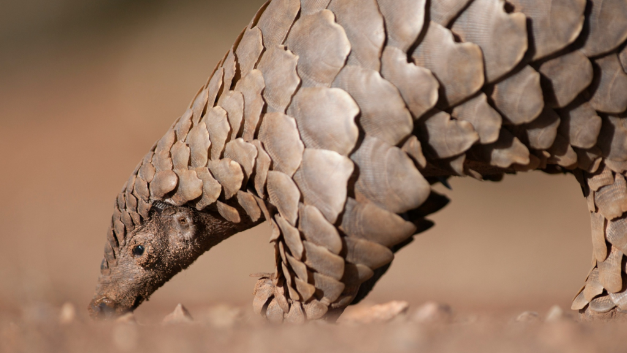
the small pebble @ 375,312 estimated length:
4.0 cm
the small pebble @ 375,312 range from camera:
35.7 cm
